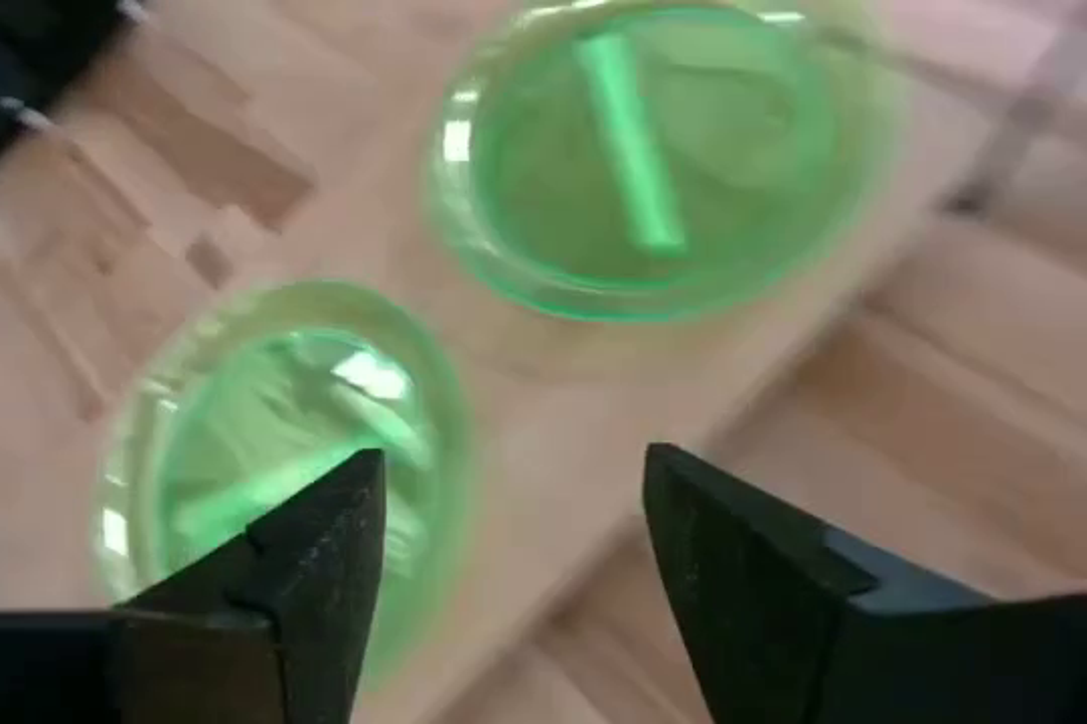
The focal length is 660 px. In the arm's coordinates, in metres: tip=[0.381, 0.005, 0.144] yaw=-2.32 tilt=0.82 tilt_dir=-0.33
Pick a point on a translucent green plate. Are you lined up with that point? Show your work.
Translucent green plate: pixel (665, 131)
Going straight down, the gripper lands at: (630, 541)
Error right in the picture ~ 0.026 m
Error up in the picture ~ 0.142 m
Picture right, in the arm's axes = (cos(yaw), sin(yaw)) = (cos(-2.32), sin(-2.32)) = (-0.681, -0.732)
Picture up, in the arm's axes = (-sin(yaw), cos(yaw)) = (0.732, -0.681)
Move = error right * picture right + error up * picture up = 0.026 * (-0.681, -0.732) + 0.142 * (0.732, -0.681) = (0.086, -0.116) m
Goal = tip + move = (0.381, 0.005) + (0.086, -0.116) = (0.467, -0.111) m
Distance to move = sqrt(0.086**2 + (-0.116)**2) = 0.144 m
Lined up (within 0.02 m)? 0.144 >= 0.02, so no
